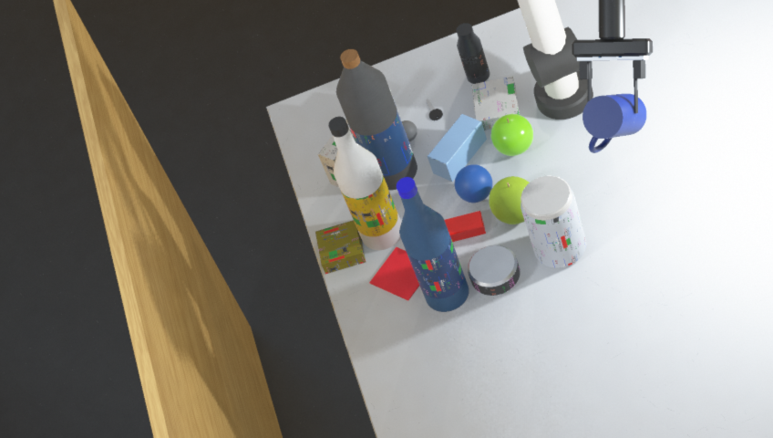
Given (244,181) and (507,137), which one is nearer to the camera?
(507,137)

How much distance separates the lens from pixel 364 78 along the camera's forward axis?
289.9 cm

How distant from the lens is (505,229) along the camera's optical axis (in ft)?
9.776

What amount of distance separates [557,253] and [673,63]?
1.567 ft

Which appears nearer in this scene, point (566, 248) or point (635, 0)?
point (566, 248)

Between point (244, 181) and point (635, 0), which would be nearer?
point (635, 0)

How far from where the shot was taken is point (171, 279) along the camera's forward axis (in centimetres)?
291.7

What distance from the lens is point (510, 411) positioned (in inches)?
108.65

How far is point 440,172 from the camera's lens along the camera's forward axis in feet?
10.069

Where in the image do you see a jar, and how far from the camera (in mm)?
(553, 222), 2800 mm

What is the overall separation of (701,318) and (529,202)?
0.333 metres

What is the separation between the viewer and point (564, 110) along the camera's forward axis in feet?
10.076

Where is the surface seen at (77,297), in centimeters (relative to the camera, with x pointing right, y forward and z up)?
(-70.7, 395.9, -18.0)

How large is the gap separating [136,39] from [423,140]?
150.0 centimetres

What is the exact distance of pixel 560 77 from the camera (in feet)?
9.917

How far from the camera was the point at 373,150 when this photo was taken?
9.867 ft

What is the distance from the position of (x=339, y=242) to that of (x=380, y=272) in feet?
0.305

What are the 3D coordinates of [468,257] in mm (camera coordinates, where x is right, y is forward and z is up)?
(140, 2963, -66)
